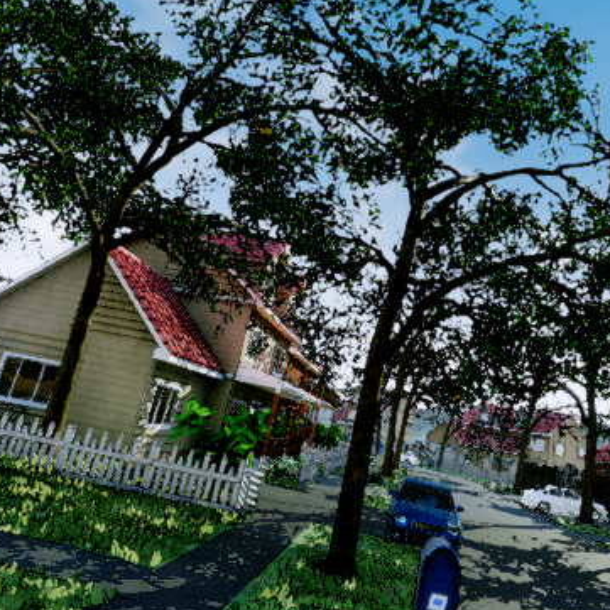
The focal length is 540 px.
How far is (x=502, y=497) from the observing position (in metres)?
37.0

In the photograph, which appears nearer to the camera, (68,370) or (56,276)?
(68,370)

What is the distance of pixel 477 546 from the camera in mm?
14888

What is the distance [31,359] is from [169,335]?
4109mm

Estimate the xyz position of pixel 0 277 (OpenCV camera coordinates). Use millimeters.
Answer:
(-32253, -3355, 63994)

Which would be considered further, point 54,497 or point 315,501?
point 315,501

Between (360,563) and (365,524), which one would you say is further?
(365,524)

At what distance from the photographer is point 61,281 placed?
18510 millimetres

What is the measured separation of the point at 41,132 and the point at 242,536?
859cm

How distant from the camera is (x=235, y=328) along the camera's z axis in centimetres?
2241

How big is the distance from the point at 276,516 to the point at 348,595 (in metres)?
5.46

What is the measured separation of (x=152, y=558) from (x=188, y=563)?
1.97ft

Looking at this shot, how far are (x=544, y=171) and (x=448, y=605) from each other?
28.9 ft

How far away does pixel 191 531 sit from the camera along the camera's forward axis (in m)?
10.2

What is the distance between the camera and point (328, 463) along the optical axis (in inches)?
1052

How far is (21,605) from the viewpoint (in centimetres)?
595

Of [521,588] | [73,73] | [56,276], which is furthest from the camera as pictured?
[56,276]

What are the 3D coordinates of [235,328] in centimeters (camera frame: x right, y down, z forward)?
(-258, 84, 2241)

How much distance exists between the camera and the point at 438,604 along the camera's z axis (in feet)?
19.1

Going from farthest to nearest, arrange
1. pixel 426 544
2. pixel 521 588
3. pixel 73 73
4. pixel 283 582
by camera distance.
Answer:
pixel 73 73 > pixel 521 588 > pixel 283 582 > pixel 426 544

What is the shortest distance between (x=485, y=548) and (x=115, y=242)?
43.0 ft

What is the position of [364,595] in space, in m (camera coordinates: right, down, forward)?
(0.93, 4.18, 8.15)

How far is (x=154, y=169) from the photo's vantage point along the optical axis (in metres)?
15.8
